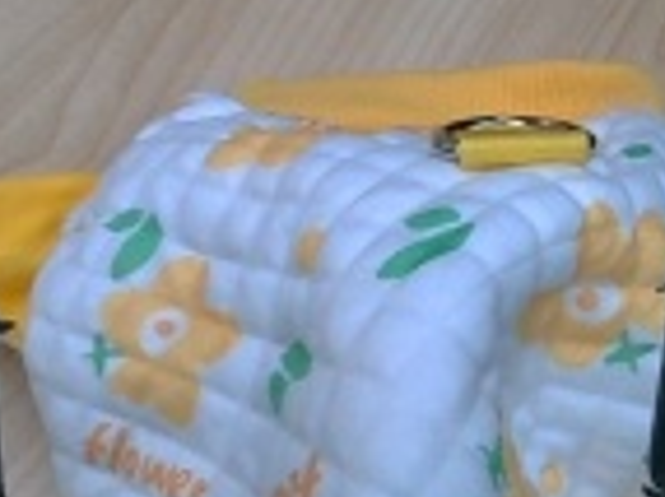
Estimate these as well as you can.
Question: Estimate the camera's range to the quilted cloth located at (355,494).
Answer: 12.5 centimeters.

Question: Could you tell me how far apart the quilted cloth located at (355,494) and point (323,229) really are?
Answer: 4.8 centimeters.

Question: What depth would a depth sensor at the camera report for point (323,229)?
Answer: 15.9 centimeters.

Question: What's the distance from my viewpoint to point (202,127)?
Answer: 20.4 centimeters.

